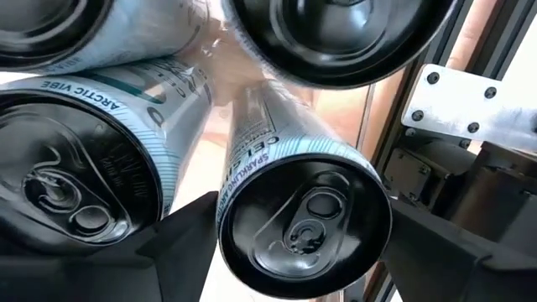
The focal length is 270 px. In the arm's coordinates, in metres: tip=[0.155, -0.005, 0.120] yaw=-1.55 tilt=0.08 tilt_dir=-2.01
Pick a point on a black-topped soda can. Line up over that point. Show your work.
Black-topped soda can: pixel (304, 212)
Where the gripper would land: (296, 198)
Gap right in the picture: about -0.002 m
Gap up in the picture: about 0.012 m, ignoring height (the point only appears below the landing spot because of the viewpoint)
Picture right, in the arm's axes = (cos(yaw), sin(yaw)) = (cos(-1.55), sin(-1.55)) = (0.021, -1.000)
Picture up, in the arm's axes = (-sin(yaw), cos(yaw)) = (1.000, 0.021)
Move = gap right * picture right + gap up * picture up = -0.002 * (0.021, -1.000) + 0.012 * (1.000, 0.021) = (0.012, 0.002) m
Target = tip + move = (0.155, -0.005) + (0.012, 0.002) = (0.167, -0.003) m
Length of the move = sqrt(0.012^2 + 0.002^2) = 0.012 m
Lined up already (within 0.02 m)? 0.012 < 0.02, so yes
